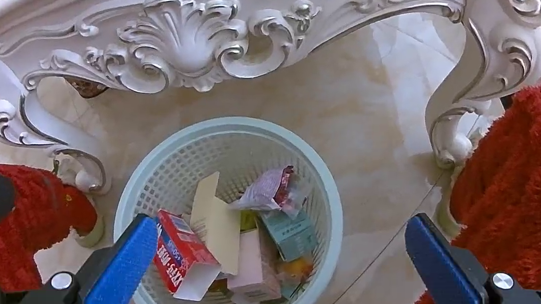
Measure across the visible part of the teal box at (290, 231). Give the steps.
Physical size ≈ 4.7 cm
Edges: (273, 241), (311, 220)
Apparent size = √((311 − 273)² + (241 − 220)²) = 43 px
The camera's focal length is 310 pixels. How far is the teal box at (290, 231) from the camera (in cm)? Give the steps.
Distance = focal length × physical size / apparent size = 310 × 4.7 / 43 = 33.9 cm
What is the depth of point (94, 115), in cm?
72.7
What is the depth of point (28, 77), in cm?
31.6
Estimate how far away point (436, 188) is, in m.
0.498
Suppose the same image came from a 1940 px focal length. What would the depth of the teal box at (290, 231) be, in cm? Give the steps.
Distance = focal length × physical size / apparent size = 1940 × 4.7 / 43 = 212.0 cm
